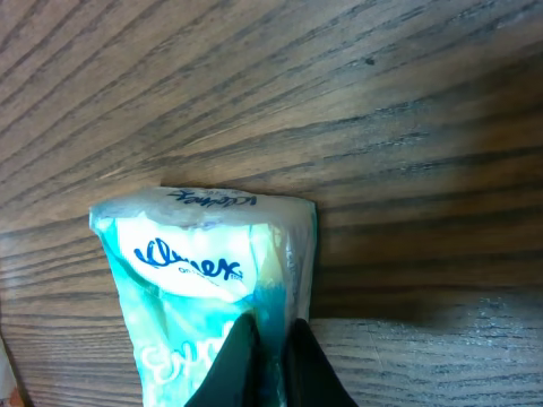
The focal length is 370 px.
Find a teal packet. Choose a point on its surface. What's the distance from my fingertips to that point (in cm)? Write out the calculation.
Where the fingertips would meet: pixel (283, 336), depth ~ 9.5 cm
Teal packet: pixel (210, 248), depth ~ 8.1 cm
Forward = object depth - fingertip depth = 8.1 - 9.5 = -1.4 cm
Right of the fingertips ~ -1.6 cm
Down from the fingertips ~ -2.5 cm
Distance = sqrt(forward**2 + right**2 + down**2) = sqrt((-1.4)**2 + (-1.6)**2 + (-2.5)**2) = 3.3 cm
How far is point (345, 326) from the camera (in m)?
0.10
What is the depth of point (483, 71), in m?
0.07
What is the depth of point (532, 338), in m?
0.08
